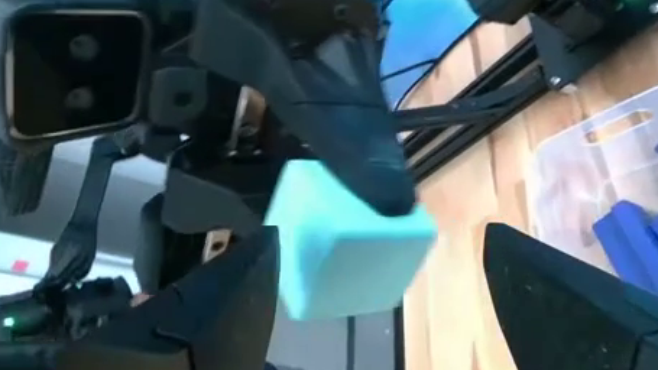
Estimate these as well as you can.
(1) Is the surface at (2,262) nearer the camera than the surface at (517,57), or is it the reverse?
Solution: the surface at (517,57)
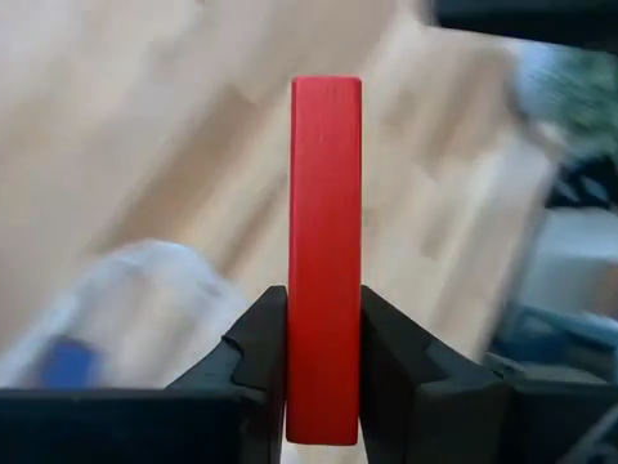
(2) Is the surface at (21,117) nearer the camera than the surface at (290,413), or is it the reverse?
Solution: the surface at (290,413)
